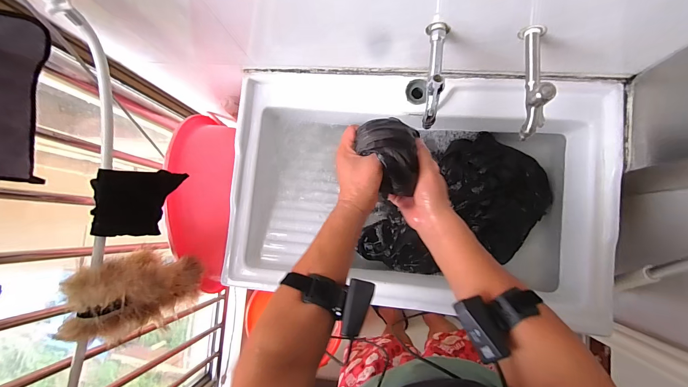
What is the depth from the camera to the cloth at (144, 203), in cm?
62.5
